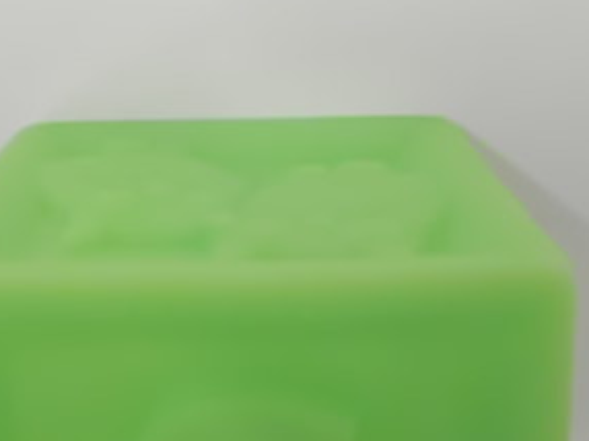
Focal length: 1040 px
depth at the surface at <270, 124> (centimetres) = 12.4
depth at the surface at <495, 398> (centimetres) = 8.3
depth at the surface at <390, 198> (centimetres) = 9.8
depth at the surface at <101, 17> (centimetres) = 12.3
depth at the surface at <427, 326> (centimetres) = 8.1
depth at the surface at <340, 91> (centimetres) = 12.7
range to the surface at <149, 178> (centimetres) = 10.4
